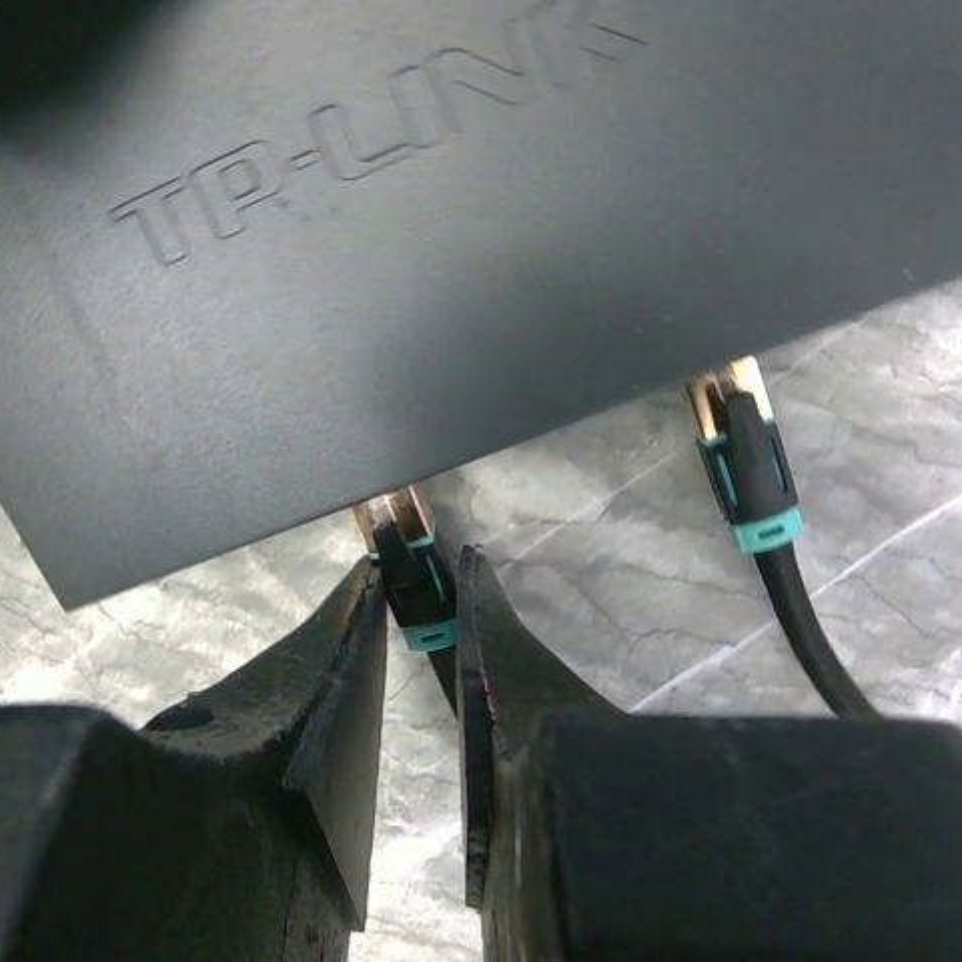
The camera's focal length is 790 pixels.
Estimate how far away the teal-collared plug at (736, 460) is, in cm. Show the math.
True span ≈ 1.2 cm
Edges: (705, 470), (782, 447)
Apparent span = √((782 − 705)² + (470 − 447)²) = 80 px
Distance from the camera = focal length × true span / apparent span = 790 × 1.2 / 80 = 11.8 cm
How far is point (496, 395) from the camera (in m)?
0.114
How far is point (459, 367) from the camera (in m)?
0.113
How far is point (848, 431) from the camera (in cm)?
14.0
